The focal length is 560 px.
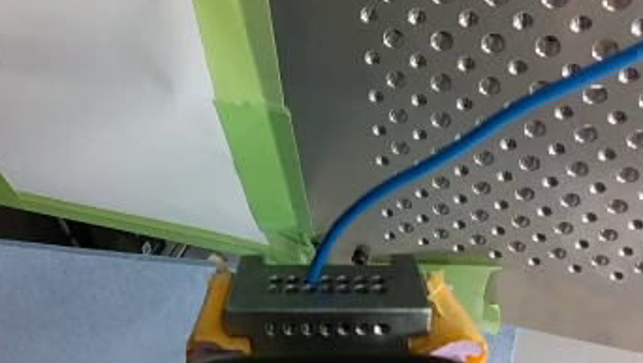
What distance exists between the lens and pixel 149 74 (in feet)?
1.033

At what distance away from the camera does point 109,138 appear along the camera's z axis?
1.232 feet

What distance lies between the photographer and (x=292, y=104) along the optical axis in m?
0.291

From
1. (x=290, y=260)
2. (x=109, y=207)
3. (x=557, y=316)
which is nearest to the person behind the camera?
(x=557, y=316)

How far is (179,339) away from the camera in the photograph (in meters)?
0.481

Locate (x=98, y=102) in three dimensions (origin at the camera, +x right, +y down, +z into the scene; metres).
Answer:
(-0.138, -0.049, 0.354)

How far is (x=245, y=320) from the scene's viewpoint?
11.1 cm

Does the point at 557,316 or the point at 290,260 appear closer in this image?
the point at 557,316

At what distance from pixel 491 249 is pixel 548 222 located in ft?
0.126

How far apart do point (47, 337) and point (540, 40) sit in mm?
492

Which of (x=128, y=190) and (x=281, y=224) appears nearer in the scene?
(x=281, y=224)

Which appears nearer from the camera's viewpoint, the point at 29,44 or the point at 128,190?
the point at 29,44

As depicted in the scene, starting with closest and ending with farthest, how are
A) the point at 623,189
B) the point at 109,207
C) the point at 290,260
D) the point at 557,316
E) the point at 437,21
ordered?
the point at 437,21 < the point at 623,189 < the point at 557,316 < the point at 290,260 < the point at 109,207

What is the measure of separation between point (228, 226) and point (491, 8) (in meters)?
0.242

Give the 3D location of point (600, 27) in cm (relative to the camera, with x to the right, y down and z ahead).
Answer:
(10.1, -5.6, 21.1)

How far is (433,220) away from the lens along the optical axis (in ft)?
1.037

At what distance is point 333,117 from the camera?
28.7cm

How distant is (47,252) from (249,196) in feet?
0.676

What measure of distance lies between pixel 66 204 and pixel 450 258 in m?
0.317

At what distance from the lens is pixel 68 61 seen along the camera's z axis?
0.340 metres

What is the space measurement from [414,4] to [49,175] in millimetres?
335

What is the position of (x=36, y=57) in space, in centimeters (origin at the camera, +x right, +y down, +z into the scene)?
(-17.4, -7.6, 35.1)

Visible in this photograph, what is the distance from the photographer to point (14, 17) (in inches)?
13.29
